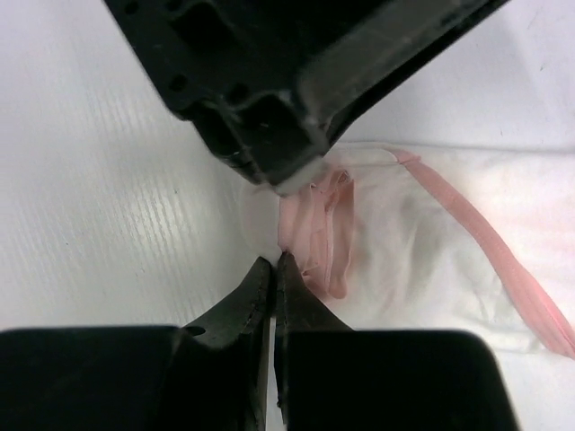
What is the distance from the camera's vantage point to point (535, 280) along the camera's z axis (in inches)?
6.34

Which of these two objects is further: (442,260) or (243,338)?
(442,260)

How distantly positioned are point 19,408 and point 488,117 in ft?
0.612

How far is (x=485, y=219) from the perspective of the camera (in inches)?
6.25

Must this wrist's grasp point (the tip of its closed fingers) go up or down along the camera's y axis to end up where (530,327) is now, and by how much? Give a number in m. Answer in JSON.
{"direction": "down", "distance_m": 0.029}

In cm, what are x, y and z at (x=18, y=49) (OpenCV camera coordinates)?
(-11.8, -7.3, 15.3)

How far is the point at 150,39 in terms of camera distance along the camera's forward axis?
0.202 ft

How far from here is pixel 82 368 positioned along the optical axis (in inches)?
1.25

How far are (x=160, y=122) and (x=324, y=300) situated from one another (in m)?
0.105

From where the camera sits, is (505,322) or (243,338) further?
(505,322)

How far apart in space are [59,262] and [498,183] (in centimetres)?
20.0

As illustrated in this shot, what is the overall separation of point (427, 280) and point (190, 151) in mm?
115

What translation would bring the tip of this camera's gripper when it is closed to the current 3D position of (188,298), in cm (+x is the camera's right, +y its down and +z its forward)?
(-3.9, 1.6, 0.7)

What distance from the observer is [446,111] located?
0.162 meters

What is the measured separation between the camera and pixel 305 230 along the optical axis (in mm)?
147

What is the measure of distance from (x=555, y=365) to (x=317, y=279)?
12.3cm

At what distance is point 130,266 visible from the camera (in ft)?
0.510

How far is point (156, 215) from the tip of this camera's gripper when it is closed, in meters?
0.057

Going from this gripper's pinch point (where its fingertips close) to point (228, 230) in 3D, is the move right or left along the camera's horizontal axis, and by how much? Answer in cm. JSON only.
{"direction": "left", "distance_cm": 2.2}

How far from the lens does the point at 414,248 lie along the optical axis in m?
0.149

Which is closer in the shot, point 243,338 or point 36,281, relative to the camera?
point 243,338

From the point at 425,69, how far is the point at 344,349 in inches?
6.37

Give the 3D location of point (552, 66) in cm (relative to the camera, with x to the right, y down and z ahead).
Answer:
(12.3, -7.1, 16.4)

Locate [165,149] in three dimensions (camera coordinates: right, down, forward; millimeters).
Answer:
(-54, -30, 156)

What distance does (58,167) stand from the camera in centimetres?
15.4
